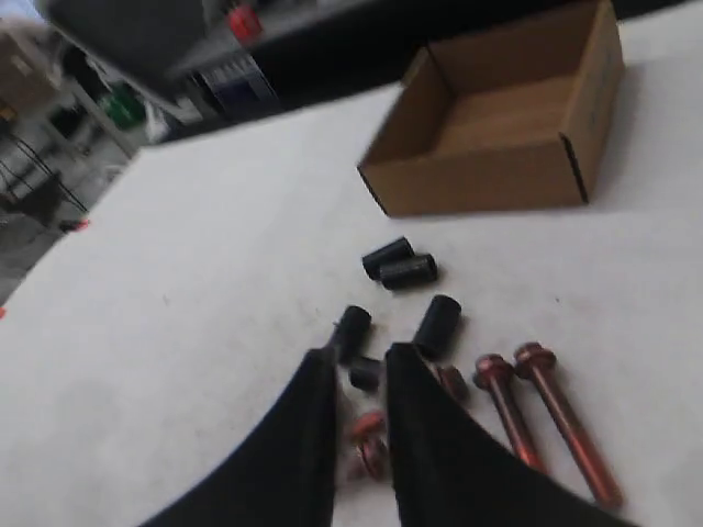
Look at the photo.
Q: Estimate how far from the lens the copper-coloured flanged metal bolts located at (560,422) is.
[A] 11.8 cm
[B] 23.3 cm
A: [B]
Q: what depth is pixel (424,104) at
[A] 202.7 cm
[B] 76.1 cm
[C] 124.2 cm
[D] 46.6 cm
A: [D]
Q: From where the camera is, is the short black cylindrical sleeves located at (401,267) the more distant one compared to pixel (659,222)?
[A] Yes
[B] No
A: [A]
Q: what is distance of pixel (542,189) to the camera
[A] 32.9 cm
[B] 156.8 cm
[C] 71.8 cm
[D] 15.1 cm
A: [A]
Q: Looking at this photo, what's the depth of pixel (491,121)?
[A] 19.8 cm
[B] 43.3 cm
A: [B]
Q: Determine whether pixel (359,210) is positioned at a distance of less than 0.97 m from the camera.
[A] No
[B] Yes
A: [B]
